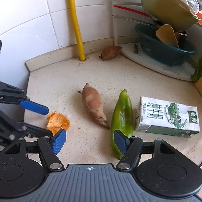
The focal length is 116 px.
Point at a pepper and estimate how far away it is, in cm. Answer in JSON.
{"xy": [121, 118], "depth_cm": 17.5}
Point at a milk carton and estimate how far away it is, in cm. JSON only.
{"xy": [167, 116], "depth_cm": 15.0}
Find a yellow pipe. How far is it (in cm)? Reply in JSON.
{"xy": [77, 31], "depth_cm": 27.4}
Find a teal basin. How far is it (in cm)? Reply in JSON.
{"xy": [165, 48], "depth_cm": 22.7}
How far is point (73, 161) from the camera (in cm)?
15.7
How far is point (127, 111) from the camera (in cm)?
17.9
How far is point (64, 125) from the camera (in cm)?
18.1
